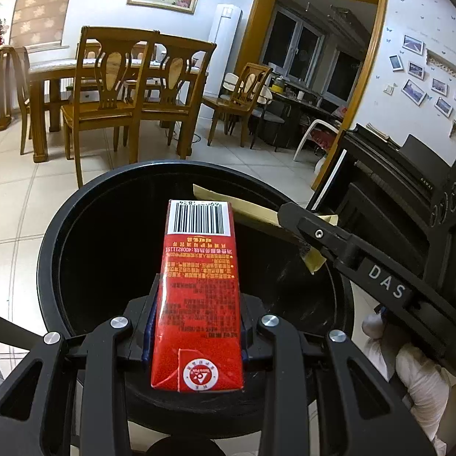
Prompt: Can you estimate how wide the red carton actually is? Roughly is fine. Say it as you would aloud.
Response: thirty-three millimetres

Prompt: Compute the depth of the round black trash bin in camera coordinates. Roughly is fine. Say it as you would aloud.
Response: two hundred sixteen millimetres

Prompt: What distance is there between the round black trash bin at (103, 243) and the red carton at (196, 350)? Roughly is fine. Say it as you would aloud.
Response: one hundred seventy-four millimetres

